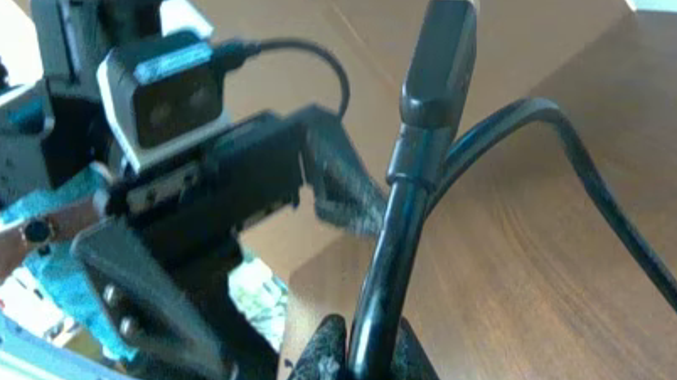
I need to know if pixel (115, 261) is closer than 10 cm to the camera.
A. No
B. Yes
A. No
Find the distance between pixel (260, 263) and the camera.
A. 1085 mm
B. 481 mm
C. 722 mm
A. 1085 mm
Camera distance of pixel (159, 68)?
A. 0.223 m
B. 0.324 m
A. 0.223 m
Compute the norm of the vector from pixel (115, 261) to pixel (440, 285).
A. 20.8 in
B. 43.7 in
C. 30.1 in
A. 20.8 in
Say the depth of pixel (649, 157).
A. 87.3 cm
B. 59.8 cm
B. 59.8 cm
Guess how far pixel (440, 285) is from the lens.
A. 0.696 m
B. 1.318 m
A. 0.696 m
